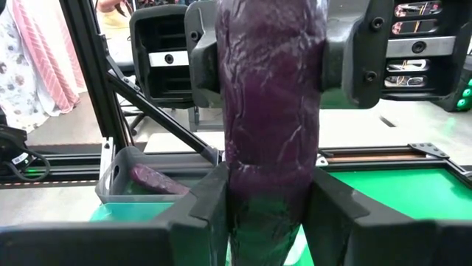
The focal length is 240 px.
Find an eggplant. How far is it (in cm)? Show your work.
Location: (269, 133)
Edge pixels: (225, 133), (318, 133)
Apparent size = 318 − 225 = 93 px
Real size ≈ 3.2 cm
Distance from the camera = focal length × real size ÷ apparent size = 240 × 3.2 ÷ 93 = 8.3 cm
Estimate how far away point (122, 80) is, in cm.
43.1
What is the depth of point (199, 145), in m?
0.500
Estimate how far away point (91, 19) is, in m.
0.385
